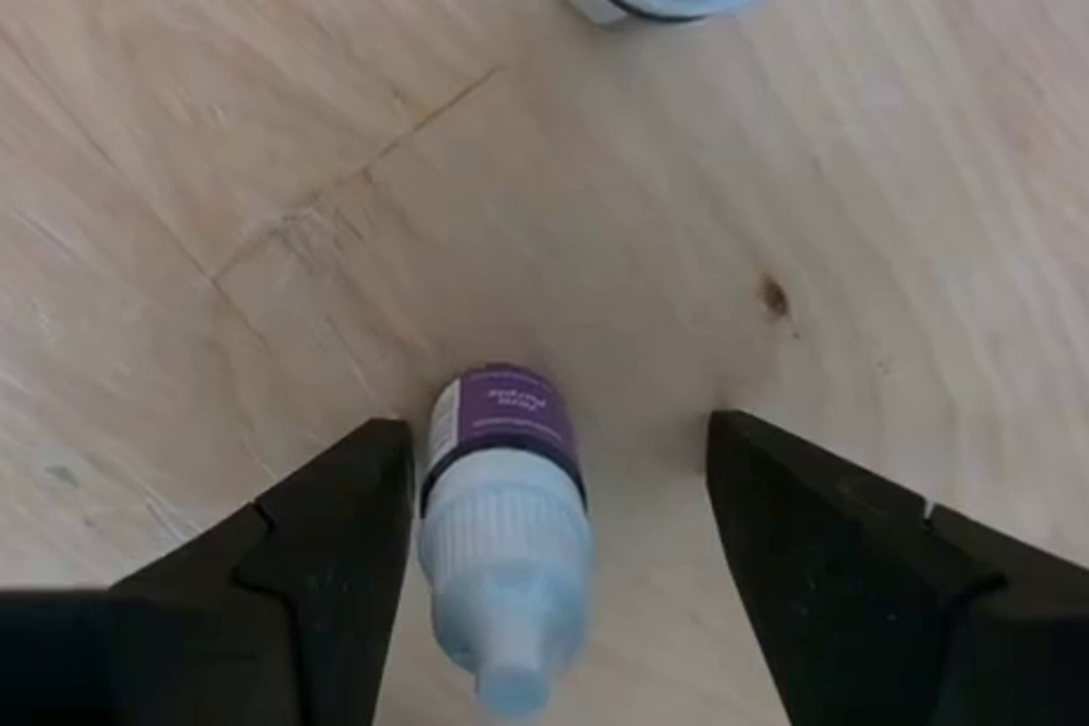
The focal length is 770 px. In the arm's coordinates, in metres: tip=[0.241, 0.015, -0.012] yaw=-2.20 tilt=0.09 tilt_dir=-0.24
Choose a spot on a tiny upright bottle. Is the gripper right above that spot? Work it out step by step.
Tiny upright bottle: pixel (498, 515)
Going straight down, the gripper lands at: (560, 434)
Offset right in the image ≈ -0.009 m
Offset up in the image ≈ 0.004 m
Image right, in the arm's axes = (cos(yaw), sin(yaw)) = (cos(-2.20), sin(-2.20)) = (-0.589, -0.808)
Image up, in the arm's axes = (-sin(yaw), cos(yaw)) = (0.808, -0.589)
Move = offset right × image right + offset up × image up = -0.009 × (-0.589, -0.808) + 0.004 × (0.808, -0.589) = (0.009, 0.005) m
Goal = tip + move = (0.241, 0.015) + (0.009, 0.005) = (0.250, 0.020) m
Distance to move = √(0.009² + 0.005²) = 0.010 m
Lined up (within 0.02 m)? 0.010 < 0.02, so yes
